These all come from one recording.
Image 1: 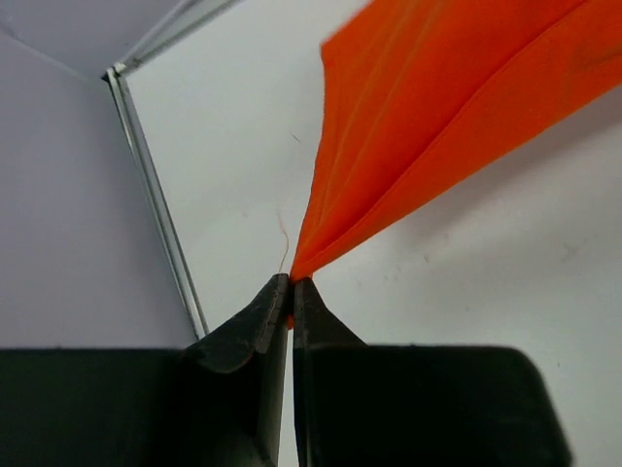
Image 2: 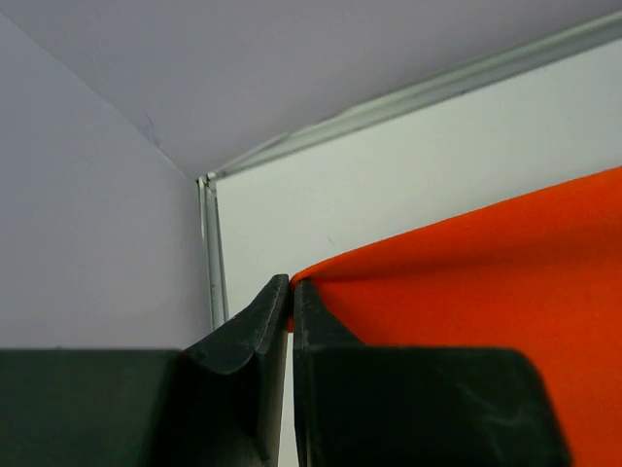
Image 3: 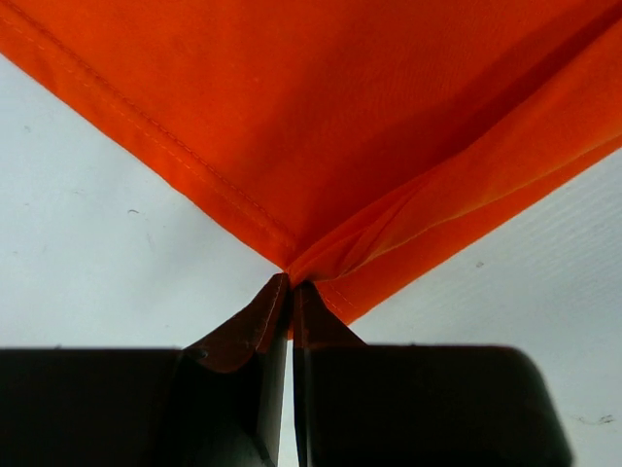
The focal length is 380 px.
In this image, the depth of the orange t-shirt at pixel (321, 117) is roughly 14.2 centimetres.
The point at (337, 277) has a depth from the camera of 15.2 centimetres.
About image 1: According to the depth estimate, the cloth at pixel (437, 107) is 20.2 centimetres from the camera.
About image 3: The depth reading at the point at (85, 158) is 16.8 centimetres.
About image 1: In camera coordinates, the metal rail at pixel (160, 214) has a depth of 51.0 centimetres.
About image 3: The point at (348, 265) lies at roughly 14.9 centimetres from the camera.
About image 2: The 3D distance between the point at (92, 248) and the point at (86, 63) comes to 25.0 centimetres.
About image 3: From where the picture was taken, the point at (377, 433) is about 3.0 centimetres away.
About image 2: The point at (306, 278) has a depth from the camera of 13.6 centimetres.
